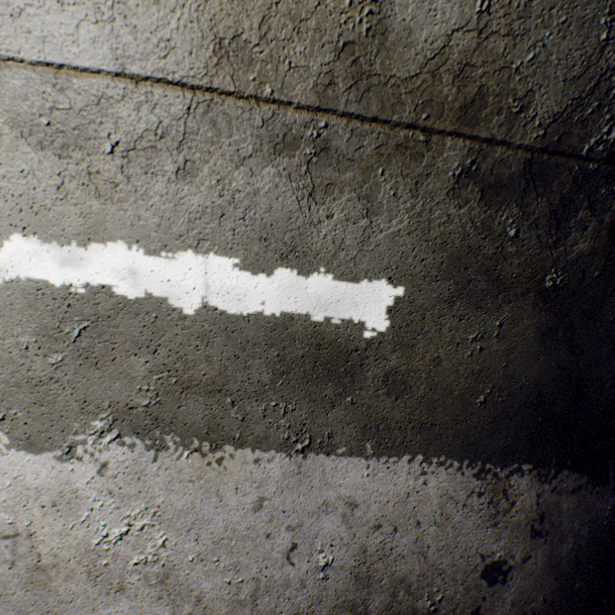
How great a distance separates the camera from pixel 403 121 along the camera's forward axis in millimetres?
790

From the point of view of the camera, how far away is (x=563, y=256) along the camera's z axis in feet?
2.96

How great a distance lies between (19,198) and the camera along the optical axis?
31.1 inches

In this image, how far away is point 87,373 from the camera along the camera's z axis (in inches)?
33.5

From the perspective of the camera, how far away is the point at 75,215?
0.80 metres

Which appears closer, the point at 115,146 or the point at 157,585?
the point at 115,146

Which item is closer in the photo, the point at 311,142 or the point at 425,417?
the point at 311,142

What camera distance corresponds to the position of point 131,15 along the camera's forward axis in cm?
70

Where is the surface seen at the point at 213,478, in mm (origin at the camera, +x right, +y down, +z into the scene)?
(-269, 489, 903)

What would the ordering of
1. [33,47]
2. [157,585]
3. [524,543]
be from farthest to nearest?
[524,543] > [157,585] > [33,47]

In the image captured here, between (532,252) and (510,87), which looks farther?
(532,252)

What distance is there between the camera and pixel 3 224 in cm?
80

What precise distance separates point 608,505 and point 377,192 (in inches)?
50.8

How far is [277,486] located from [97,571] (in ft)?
1.84

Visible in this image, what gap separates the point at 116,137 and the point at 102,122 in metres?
0.04

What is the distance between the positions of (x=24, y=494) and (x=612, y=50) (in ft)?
6.23

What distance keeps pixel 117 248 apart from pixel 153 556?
0.87 meters

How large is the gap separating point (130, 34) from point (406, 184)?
0.73 meters

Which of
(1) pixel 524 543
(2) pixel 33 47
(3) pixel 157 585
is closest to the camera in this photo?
(2) pixel 33 47

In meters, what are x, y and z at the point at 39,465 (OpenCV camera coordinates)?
(-0.74, 0.44, 0.87)

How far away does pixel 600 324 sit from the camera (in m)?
0.96

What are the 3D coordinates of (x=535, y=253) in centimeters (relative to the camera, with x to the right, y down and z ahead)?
(64, -15, 90)

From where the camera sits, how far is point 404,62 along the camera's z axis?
751mm
